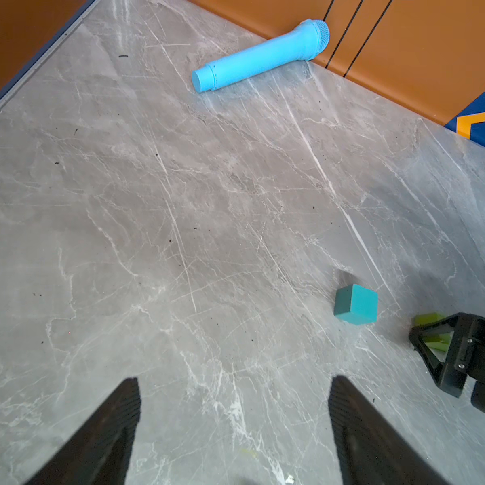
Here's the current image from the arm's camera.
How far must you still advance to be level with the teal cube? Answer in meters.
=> Estimated 0.158 meters.
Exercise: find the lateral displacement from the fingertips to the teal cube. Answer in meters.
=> 0.124 meters right, approximately.
